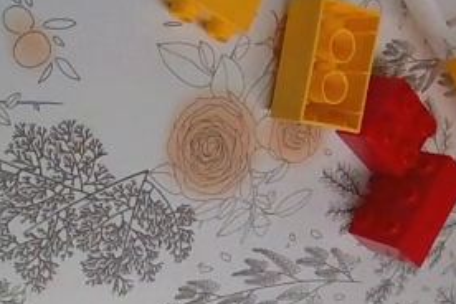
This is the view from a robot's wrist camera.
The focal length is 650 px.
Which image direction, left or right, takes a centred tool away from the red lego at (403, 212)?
left
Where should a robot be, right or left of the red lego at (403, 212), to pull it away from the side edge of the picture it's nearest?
left
